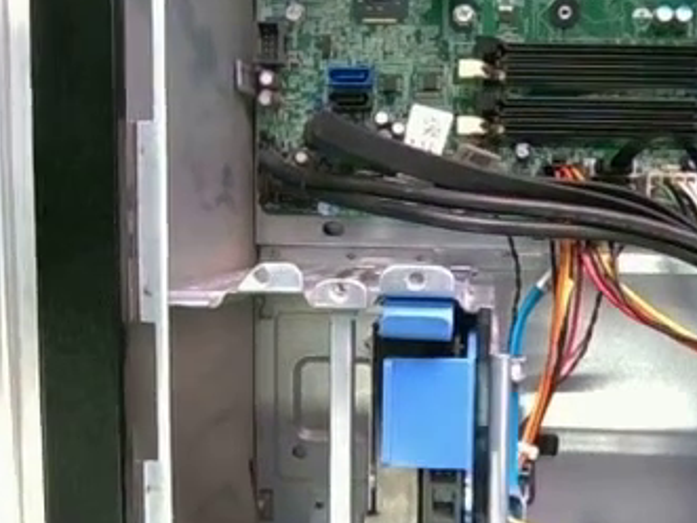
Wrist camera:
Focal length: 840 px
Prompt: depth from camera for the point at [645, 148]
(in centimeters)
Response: 29.3 cm

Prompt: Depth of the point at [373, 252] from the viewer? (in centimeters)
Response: 35.0 cm

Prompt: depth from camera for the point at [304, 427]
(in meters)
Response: 0.363 m

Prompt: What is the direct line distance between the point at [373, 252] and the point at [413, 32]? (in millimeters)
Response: 89 mm

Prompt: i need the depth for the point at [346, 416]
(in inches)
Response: 7.9 in

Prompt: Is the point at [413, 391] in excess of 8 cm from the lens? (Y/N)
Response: Y

